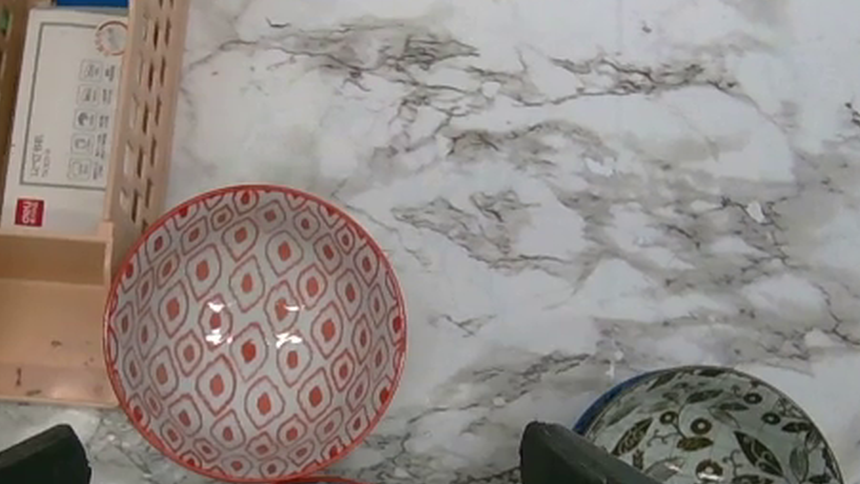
- Looking across the image horizontally, which side of the gripper fingers is the pink-red bowl at pixel x=258, y=332 on?
= left
- In this photo, with respect to the grey-black-white bowl at pixel x=731, y=454, does the pink-red bowl at pixel x=258, y=332 appear left or right?
= left
- Which direction in the image, down or up, should the pink-red bowl at pixel x=258, y=332 be moved toward the grey-black-white bowl at pixel x=731, y=454?
= down
- Would the gripper's fingertips be short of the pink-red bowl at pixel x=258, y=332 after a 220 millimeters push forward? Reply YES or NO.
= NO
